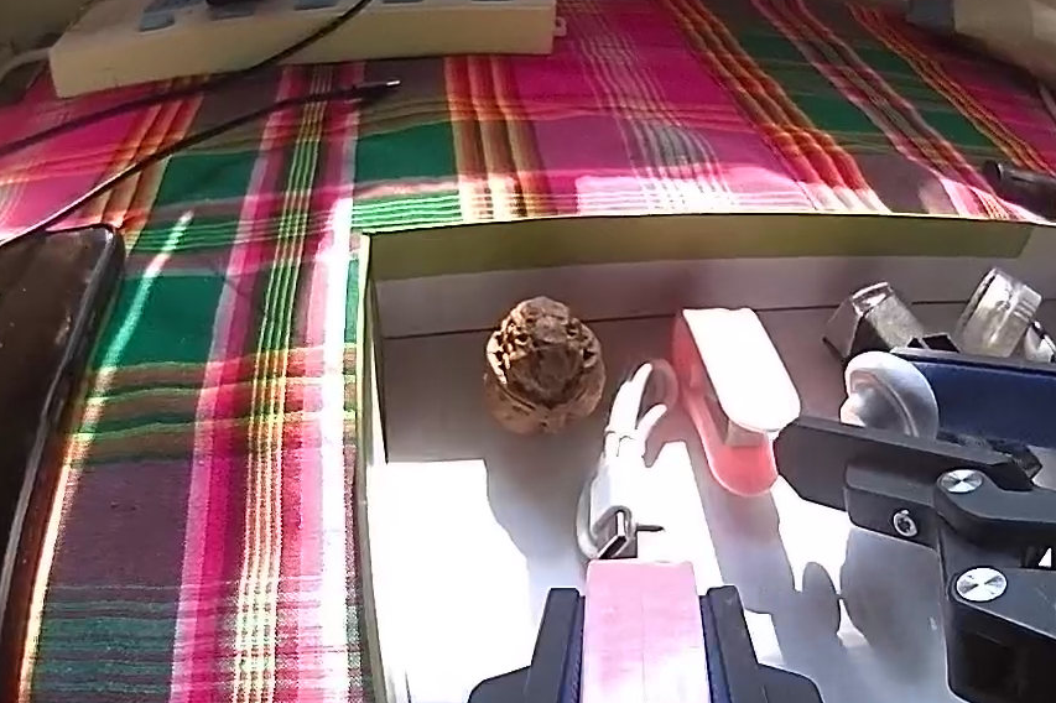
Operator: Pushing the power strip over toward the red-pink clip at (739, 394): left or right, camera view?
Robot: right
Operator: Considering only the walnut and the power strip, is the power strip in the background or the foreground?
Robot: the background
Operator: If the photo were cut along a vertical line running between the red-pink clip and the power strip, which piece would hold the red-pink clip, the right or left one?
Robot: right
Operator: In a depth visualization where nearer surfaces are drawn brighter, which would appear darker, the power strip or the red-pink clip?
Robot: the power strip
